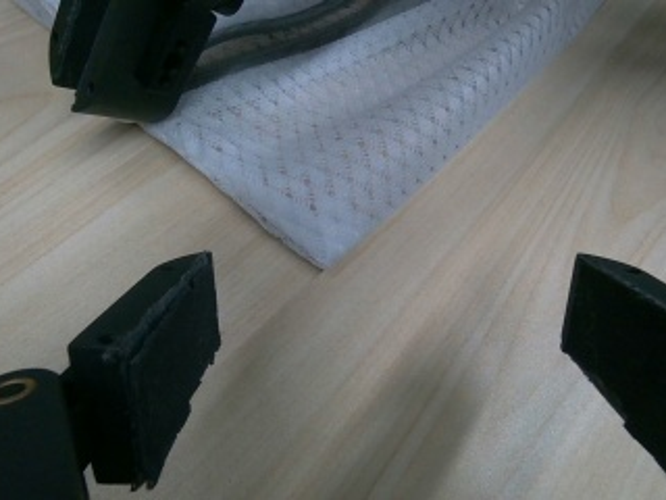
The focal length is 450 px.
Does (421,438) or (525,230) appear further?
(525,230)

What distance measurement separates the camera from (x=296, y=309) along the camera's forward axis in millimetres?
123

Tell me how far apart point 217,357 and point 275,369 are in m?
0.01

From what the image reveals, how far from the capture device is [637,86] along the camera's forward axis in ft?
0.59

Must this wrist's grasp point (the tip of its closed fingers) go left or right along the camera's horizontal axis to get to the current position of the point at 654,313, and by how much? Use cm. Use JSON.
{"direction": "right", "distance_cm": 3.6}

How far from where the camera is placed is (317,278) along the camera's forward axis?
0.13 metres

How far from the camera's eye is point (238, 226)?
0.13m

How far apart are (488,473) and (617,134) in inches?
5.29

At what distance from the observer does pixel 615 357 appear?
0.256ft

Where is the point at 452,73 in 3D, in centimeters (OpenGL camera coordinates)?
(4.4, 6.5, -16.3)

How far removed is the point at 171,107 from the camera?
0.427 ft

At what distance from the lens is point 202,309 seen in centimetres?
8.0

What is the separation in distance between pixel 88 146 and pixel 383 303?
10.2cm

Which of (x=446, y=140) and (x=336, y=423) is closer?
(x=336, y=423)

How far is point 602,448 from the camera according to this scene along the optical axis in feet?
0.37

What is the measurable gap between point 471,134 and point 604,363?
0.326ft

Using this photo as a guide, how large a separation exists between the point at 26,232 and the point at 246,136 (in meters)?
0.07

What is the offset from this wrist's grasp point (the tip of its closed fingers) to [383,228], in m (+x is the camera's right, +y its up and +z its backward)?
(0.001, 0.013, -0.026)

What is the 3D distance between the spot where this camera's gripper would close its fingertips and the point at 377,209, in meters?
0.03

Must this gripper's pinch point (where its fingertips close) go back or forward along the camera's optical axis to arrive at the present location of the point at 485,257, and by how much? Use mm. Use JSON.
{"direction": "forward", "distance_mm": 24}

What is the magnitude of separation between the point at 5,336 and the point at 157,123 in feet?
0.23

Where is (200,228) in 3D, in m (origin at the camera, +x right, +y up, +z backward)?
(-0.038, 0.006, -0.132)

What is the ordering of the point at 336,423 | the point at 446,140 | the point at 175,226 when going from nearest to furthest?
the point at 336,423 < the point at 175,226 < the point at 446,140

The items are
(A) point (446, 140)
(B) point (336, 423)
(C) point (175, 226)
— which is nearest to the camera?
(B) point (336, 423)

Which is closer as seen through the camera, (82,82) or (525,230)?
(82,82)

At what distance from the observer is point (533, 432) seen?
114 mm

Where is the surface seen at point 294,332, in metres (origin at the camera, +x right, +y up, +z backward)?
(-0.010, -0.022, -0.120)
